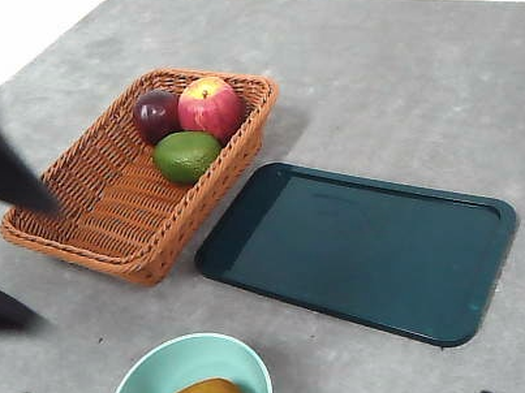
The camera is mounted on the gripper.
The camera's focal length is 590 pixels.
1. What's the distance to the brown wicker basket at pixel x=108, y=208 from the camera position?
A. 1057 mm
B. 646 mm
B. 646 mm
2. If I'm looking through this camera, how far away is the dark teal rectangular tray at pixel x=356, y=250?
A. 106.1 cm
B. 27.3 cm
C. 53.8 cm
C. 53.8 cm
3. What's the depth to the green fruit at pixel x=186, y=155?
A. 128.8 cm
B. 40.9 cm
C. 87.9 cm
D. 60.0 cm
D. 60.0 cm
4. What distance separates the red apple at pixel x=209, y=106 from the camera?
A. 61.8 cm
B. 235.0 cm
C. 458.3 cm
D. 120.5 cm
A. 61.8 cm
